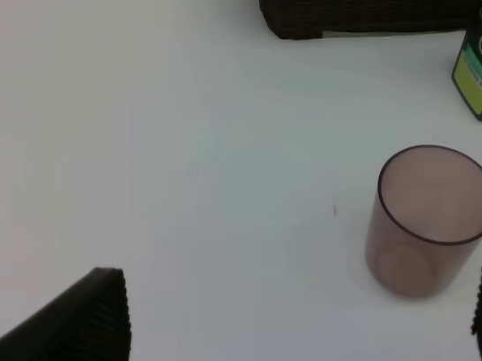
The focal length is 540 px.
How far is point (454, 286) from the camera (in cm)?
37.3
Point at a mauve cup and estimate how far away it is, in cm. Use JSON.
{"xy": [437, 200], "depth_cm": 36.0}
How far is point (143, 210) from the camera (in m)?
0.410
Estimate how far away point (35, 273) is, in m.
0.376
